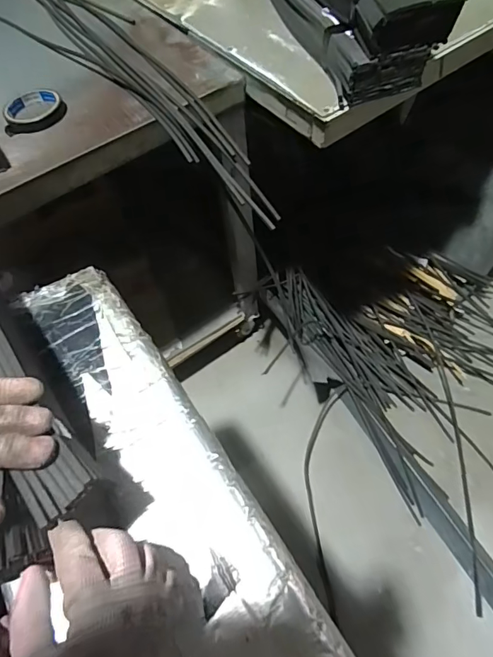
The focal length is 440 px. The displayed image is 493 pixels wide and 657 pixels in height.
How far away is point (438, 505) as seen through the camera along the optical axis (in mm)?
1129

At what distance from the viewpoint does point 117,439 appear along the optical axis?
0.424 m

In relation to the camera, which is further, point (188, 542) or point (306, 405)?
point (306, 405)

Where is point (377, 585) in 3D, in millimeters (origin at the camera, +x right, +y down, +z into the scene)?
(279, 538, 1072)

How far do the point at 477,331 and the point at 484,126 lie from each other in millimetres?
1196

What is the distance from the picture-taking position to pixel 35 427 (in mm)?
305

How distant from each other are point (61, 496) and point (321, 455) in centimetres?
96.1

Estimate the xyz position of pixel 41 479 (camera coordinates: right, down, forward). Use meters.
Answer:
(-0.132, 0.093, 0.299)

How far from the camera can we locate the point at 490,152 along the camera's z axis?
200.9 cm

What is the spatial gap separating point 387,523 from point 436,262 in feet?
2.371

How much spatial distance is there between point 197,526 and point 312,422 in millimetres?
865

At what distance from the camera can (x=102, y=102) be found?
637 mm

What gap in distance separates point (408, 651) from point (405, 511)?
24.8 centimetres

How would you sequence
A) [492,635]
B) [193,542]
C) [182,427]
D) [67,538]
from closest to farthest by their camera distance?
[67,538], [193,542], [182,427], [492,635]

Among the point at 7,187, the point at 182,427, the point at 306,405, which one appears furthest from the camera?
the point at 306,405

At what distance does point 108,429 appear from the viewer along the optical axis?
1.400ft

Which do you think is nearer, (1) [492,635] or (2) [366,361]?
(1) [492,635]

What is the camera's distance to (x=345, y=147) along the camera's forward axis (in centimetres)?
187.4

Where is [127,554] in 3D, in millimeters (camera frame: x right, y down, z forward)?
(-73, 133, 294)

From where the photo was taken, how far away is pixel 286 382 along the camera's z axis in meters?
1.282

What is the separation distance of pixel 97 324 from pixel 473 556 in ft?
3.322

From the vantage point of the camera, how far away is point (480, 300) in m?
1.336
